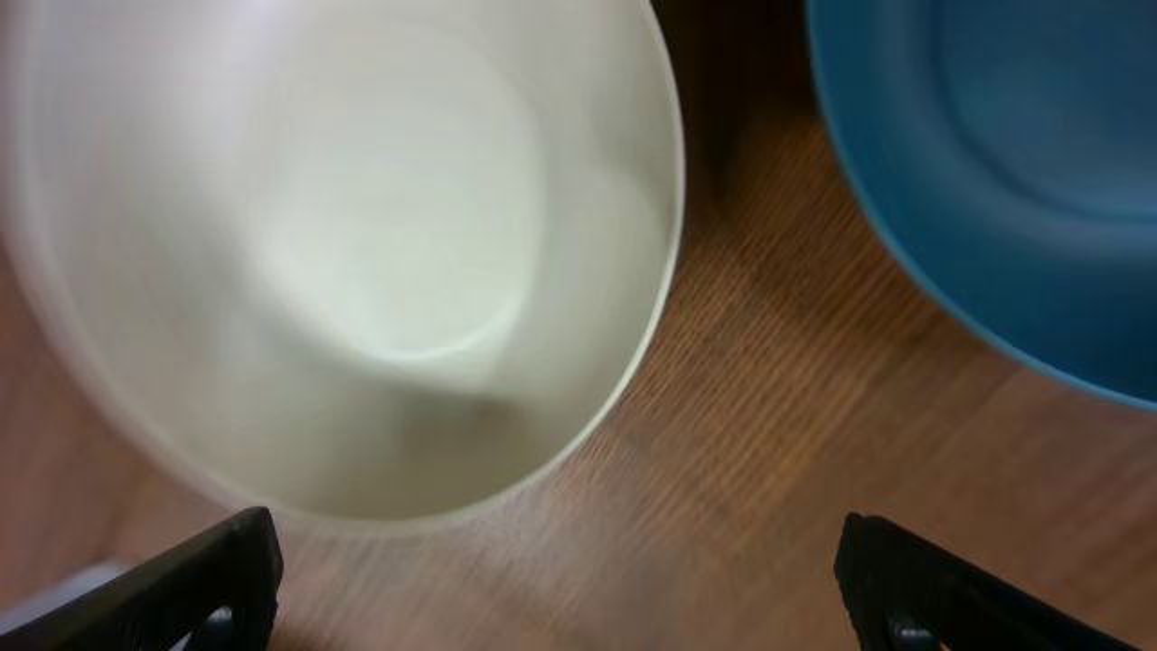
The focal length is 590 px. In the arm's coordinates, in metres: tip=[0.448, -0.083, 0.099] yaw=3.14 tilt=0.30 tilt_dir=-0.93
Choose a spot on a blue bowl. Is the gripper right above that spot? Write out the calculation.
Blue bowl: pixel (989, 93)
Where the gripper would land: (633, 367)
Gap right in the picture: about 0.099 m
Gap up in the picture: about 0.086 m
Picture right, in the arm's axes = (cos(yaw), sin(yaw)) = (cos(3.14), sin(3.14)) = (-1.000, 0.002)
Picture up, in the arm's axes = (-sin(yaw), cos(yaw)) = (-0.002, -1.000)
Move = gap right * picture right + gap up * picture up = 0.099 * (-1.000, 0.002) + 0.086 * (-0.002, -1.000) = (-0.099, -0.086) m
New position = tip + move = (0.448, -0.083) + (-0.099, -0.086) = (0.349, -0.169) m
Length of the move = sqrt((-0.099)^2 + (-0.086)^2) = 0.131 m
Lined up (within 0.02 m)? 0.131 >= 0.02, so no
